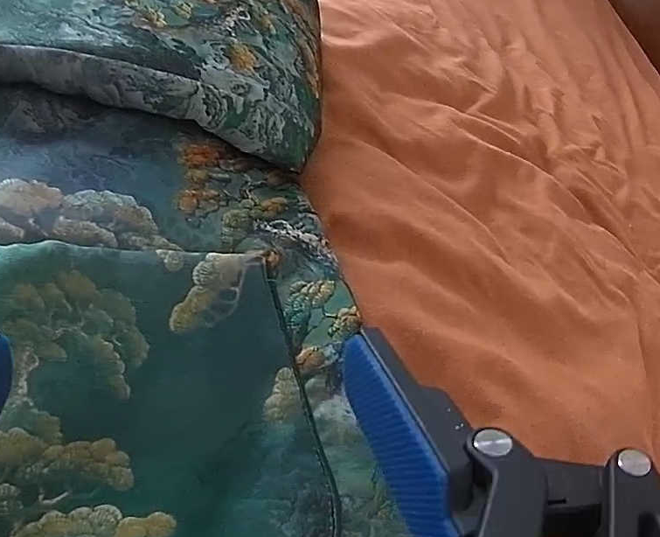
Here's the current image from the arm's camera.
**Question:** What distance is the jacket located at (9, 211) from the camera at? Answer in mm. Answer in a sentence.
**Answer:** The depth is 171 millimeters.

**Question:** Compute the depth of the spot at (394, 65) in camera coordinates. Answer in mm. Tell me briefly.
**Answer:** 435 millimeters from the camera.

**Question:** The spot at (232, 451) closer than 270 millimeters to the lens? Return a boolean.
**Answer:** True

